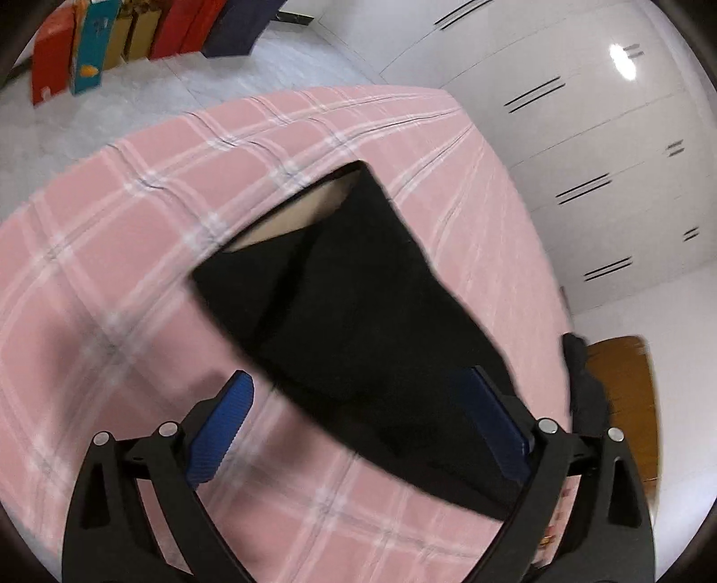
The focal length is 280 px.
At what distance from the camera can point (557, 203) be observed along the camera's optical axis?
4.845 feet

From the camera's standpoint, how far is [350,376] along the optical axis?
15.7cm

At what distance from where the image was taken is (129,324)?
0.093m

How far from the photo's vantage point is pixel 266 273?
0.140 metres

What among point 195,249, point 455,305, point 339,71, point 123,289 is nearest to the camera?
point 123,289

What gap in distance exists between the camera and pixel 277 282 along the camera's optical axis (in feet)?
0.467

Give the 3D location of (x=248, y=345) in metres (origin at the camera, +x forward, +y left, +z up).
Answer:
(0.130, 0.055, -0.027)

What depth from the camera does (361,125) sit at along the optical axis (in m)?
0.269

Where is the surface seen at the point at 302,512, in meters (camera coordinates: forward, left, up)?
(0.118, 0.031, -0.125)

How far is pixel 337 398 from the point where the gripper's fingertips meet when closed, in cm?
3.6

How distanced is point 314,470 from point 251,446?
0.041 m

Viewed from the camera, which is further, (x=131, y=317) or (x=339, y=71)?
(x=339, y=71)

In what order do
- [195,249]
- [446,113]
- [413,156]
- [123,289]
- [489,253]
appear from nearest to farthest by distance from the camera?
[123,289], [195,249], [413,156], [489,253], [446,113]

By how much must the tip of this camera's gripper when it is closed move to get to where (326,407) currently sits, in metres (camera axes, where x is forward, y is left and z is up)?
(0.018, 0.017, -0.032)

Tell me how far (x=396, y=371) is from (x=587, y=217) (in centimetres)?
211.3

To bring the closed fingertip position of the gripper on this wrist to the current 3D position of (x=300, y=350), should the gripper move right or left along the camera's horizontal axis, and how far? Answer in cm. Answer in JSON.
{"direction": "left", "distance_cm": 3.0}

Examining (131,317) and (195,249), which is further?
(195,249)

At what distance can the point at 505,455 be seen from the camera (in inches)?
2.61

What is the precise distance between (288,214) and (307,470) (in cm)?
15.5

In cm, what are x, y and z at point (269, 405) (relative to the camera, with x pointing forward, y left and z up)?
(12.9, 4.5, -5.9)

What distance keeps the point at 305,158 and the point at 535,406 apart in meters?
0.577

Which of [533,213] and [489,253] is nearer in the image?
[489,253]

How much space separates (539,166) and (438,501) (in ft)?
6.382

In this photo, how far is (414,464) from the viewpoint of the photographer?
175 mm

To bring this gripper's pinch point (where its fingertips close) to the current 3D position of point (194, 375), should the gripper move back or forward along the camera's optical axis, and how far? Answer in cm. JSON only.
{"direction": "back", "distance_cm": 2.2}

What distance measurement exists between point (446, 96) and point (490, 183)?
1.594ft

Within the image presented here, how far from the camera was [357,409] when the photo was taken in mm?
157
